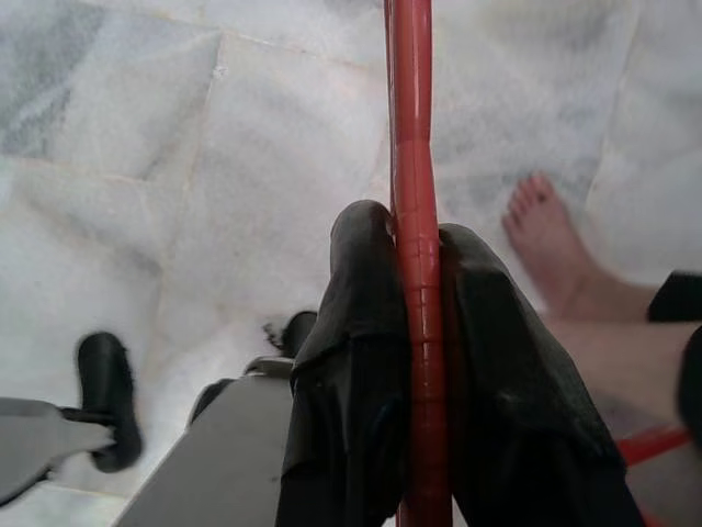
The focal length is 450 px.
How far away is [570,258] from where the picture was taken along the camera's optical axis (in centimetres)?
61.0

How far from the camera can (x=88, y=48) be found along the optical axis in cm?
63.9

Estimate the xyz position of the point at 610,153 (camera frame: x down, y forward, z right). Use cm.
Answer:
(-15.6, 65.9, 37.9)

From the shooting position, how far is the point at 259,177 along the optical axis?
0.64m

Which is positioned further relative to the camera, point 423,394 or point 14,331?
point 14,331

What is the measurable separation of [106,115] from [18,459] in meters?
0.46

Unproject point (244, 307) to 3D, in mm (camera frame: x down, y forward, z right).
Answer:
(70, 625, -155)

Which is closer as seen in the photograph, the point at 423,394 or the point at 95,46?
the point at 423,394

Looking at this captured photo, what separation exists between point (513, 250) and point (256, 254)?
0.37 metres

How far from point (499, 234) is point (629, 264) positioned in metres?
0.20

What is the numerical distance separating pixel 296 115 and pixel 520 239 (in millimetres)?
369

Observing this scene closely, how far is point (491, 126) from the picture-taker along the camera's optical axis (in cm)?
65.3

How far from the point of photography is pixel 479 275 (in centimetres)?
6.9

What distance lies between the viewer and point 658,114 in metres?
0.66

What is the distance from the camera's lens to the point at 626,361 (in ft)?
1.16

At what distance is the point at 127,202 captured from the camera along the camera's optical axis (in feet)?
2.07

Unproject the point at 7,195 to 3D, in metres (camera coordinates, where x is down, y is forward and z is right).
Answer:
(-0.088, 0.629, -0.496)

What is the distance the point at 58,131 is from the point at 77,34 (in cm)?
14.3

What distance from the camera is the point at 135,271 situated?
62.7cm

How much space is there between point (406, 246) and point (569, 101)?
2.284 feet
